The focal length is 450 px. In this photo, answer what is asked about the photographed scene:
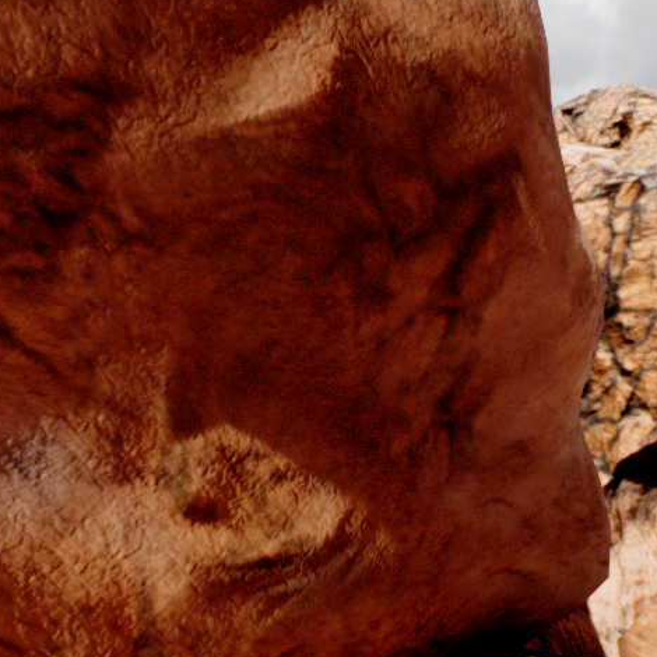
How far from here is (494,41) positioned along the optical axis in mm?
4113

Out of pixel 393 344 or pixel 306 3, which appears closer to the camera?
pixel 306 3

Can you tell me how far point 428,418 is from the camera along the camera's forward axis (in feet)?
16.7

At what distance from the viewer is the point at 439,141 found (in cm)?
402

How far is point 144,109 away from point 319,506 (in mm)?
3820

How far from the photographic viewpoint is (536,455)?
604cm

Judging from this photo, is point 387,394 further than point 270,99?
Yes

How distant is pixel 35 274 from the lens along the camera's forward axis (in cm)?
368

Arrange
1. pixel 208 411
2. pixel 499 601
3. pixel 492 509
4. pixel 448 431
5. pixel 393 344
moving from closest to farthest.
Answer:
1. pixel 208 411
2. pixel 393 344
3. pixel 448 431
4. pixel 492 509
5. pixel 499 601

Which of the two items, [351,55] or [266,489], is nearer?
[351,55]

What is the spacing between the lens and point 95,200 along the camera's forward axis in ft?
12.1

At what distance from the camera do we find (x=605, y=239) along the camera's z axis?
22.5 metres

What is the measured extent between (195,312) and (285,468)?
5.81 feet

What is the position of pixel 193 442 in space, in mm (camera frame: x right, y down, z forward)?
(-1233, 1076, 4225)

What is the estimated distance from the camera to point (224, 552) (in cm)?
426

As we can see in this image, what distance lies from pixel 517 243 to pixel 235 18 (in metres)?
3.16

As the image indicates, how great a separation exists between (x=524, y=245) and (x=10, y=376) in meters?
4.80

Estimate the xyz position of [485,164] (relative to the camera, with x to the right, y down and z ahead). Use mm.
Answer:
(1487, -1519, 4187)

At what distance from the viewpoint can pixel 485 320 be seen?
4841 mm

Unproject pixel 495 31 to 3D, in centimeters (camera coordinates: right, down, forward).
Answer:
(153, -266, 413)

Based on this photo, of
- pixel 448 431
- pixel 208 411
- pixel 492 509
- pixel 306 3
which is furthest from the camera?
pixel 492 509

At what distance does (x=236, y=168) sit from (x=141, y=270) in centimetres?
114

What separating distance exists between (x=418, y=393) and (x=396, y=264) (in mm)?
1530
